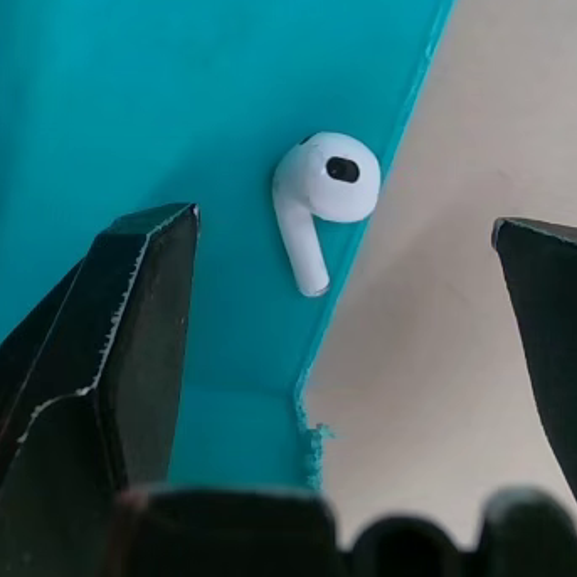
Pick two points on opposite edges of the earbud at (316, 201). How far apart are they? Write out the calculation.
Real size: about 2.4 cm
Opposite edges: (286, 254), (354, 137)
Apparent size = sqrt((354 - 286)^2 + (254 - 137)^2) = 135 px
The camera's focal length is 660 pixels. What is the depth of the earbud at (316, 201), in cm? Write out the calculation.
Depth = focal length * real size / apparent size = 660 * 2.4 / 135 = 11.7 cm
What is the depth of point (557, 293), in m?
0.086
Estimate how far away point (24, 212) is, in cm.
11.3
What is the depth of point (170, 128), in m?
0.112
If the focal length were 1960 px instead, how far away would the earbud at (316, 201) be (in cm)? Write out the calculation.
Depth = focal length * real size / apparent size = 1960 * 2.4 / 135 = 34.8 cm
